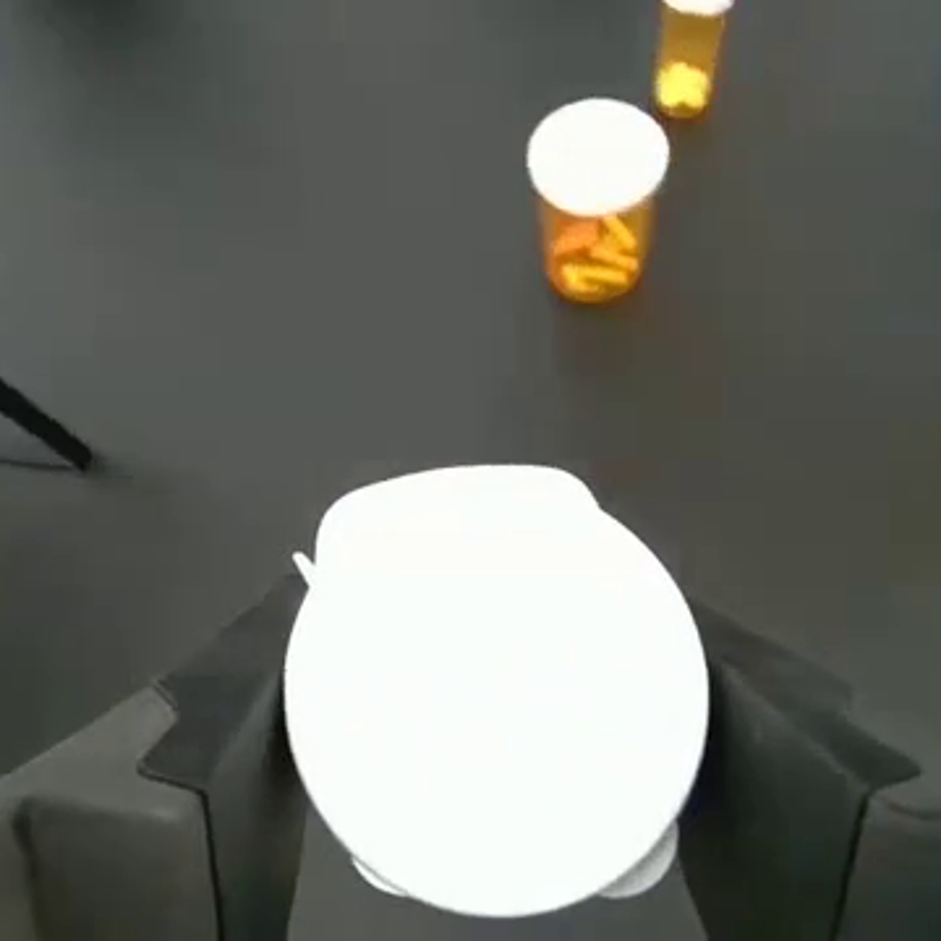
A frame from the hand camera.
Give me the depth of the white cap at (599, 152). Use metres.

From the lens, the white cap at (599, 152) is about 0.294 m away.

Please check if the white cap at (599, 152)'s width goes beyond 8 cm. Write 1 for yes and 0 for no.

0

